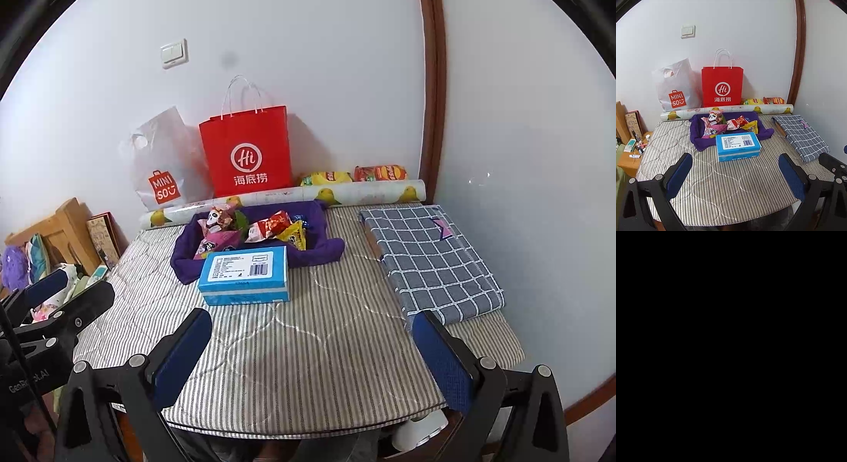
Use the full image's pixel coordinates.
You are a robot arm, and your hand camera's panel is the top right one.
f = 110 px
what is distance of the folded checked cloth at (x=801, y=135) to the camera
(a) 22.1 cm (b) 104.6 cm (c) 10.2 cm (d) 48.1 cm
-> (d) 48.1 cm
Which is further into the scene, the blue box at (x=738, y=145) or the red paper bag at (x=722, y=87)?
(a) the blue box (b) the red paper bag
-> (b) the red paper bag
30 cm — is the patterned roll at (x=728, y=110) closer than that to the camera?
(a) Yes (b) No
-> (b) No
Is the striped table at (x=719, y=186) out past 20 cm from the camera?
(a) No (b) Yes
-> (b) Yes
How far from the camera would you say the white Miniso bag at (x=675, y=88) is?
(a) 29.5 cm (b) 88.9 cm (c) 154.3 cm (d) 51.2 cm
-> (d) 51.2 cm
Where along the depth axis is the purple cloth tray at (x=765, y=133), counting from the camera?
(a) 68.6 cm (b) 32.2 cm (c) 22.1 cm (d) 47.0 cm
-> (d) 47.0 cm
